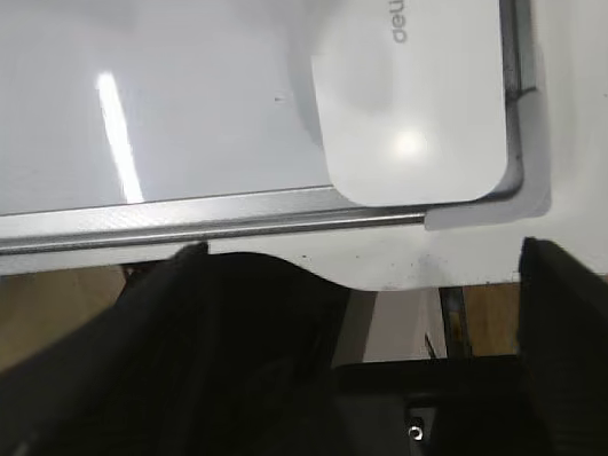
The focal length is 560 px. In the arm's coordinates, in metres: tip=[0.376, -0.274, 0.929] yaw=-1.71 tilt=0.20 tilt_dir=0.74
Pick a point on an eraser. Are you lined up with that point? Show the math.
Eraser: at (412, 78)
Where the gripper would land: (393, 171)
Offset right in the picture ≈ 0.006 m
Offset up in the picture ≈ 0.032 m
Picture right, in the arm's axes = (cos(yaw), sin(yaw)) = (cos(-1.71), sin(-1.71)) = (-0.139, -0.990)
Picture up, in the arm's axes = (-sin(yaw), cos(yaw)) = (0.990, -0.139)
Move = offset right × picture right + offset up × picture up = 0.006 × (-0.139, -0.990) + 0.032 × (0.990, -0.139) = (0.031, -0.010) m
Goal = tip + move = (0.376, -0.274) + (0.031, -0.010) = (0.407, -0.284) m
Length of the move = √(0.031² + (-0.010)²) = 0.033 m
Lined up (within 0.02 m)? 0.033 ≥ 0.02, so no
